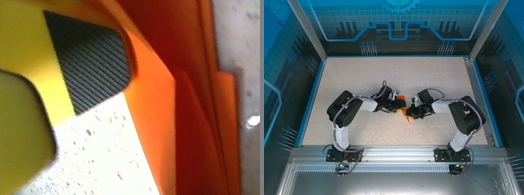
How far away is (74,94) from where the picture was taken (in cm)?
8.9

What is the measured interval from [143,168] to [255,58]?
6.5 cm

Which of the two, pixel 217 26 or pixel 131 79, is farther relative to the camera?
pixel 131 79

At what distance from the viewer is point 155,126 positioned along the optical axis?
85 mm

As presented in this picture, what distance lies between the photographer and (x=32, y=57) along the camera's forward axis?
3.47 inches

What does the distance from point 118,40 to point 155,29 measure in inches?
0.44

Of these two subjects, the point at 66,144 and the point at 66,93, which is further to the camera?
the point at 66,144

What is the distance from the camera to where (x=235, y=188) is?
0.238 feet

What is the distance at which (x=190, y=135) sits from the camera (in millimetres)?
74

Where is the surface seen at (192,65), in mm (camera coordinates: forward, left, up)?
(68, -14, 7)

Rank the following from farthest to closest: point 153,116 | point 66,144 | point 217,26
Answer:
point 66,144
point 153,116
point 217,26

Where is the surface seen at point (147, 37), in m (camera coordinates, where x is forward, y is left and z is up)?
(0.072, -0.004, 0.014)

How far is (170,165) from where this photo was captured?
0.267ft

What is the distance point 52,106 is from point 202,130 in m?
0.044

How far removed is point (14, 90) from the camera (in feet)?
0.149

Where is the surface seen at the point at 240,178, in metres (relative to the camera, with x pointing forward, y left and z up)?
(0.071, -0.027, -0.020)

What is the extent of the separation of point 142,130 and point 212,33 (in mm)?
40

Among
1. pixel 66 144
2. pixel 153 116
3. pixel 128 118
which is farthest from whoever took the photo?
pixel 66 144

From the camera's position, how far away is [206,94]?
0.226 ft

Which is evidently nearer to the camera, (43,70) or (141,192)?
(43,70)

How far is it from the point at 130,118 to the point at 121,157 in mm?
23

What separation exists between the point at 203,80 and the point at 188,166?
2.4 cm

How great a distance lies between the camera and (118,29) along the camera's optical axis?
78mm
